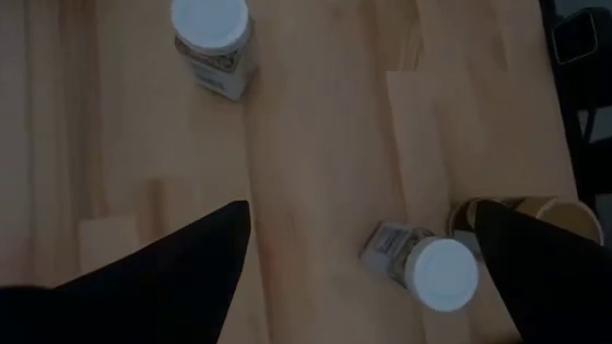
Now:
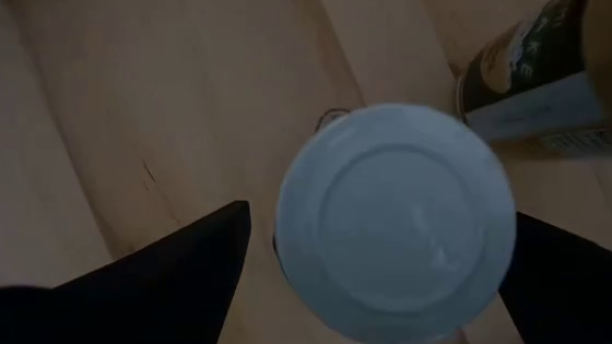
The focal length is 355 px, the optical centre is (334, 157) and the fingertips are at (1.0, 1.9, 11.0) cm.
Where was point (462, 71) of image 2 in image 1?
[456, 207]
